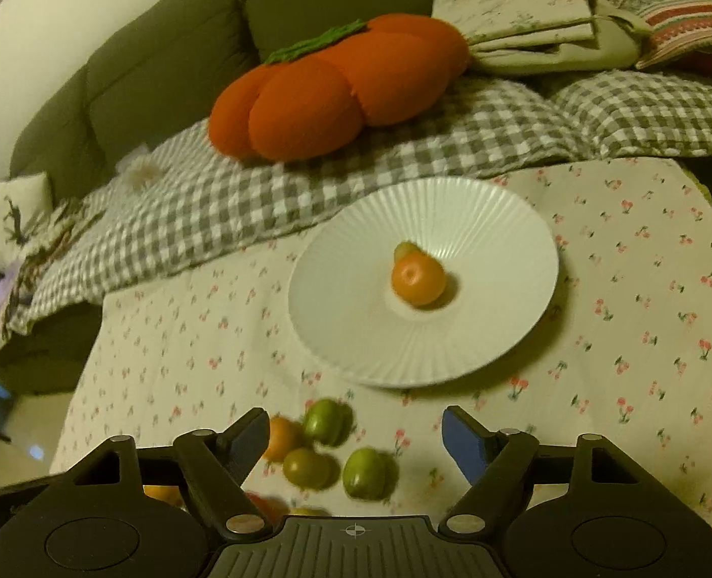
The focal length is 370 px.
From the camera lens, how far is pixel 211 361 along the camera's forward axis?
34.6cm

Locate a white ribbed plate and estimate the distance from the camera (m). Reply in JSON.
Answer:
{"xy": [482, 217], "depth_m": 0.304}

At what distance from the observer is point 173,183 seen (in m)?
0.53

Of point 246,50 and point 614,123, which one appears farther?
point 246,50

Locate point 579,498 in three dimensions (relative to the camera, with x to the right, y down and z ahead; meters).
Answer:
(0.043, 0.039, 0.054)

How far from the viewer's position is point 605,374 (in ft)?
0.68

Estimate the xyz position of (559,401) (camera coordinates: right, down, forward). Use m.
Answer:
(0.131, 0.069, 0.208)

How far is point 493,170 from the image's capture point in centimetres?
35.1

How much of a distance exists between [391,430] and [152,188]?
59.7 centimetres

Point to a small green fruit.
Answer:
(405, 250)

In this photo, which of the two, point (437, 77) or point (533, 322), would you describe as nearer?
point (533, 322)

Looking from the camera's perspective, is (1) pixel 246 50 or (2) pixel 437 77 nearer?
(2) pixel 437 77

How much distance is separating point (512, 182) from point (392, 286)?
0.549 feet

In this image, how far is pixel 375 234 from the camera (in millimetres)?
343

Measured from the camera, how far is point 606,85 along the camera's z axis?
0.36m

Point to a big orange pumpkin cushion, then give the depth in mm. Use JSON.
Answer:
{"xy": [335, 86], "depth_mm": 351}

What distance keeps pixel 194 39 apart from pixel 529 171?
0.87 meters

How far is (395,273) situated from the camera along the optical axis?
0.936ft

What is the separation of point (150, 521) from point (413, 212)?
32.4cm

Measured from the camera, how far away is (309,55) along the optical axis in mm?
392
